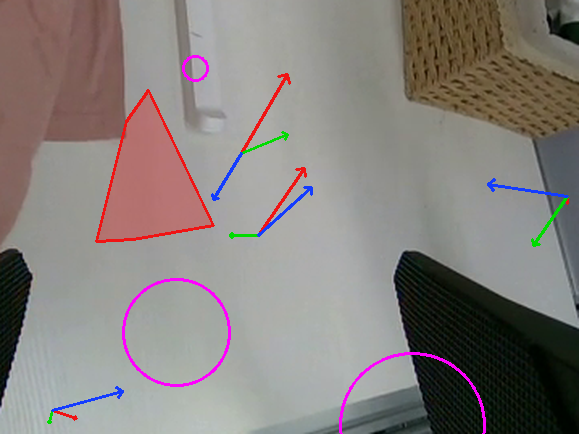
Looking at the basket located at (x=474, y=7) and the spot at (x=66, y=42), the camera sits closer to the spot at (x=66, y=42).
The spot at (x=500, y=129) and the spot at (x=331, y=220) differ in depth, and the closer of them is the spot at (x=331, y=220).
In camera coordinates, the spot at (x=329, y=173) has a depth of six hundred seventy-three millimetres.
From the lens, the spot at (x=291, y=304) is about six hundred nine millimetres away.
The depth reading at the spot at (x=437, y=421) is one hundred twenty-nine millimetres.
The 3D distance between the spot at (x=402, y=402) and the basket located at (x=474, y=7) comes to four hundred thirty-one millimetres.
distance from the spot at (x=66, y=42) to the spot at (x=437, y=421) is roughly four hundred seventy-eight millimetres
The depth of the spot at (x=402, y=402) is six hundred sixty-five millimetres.
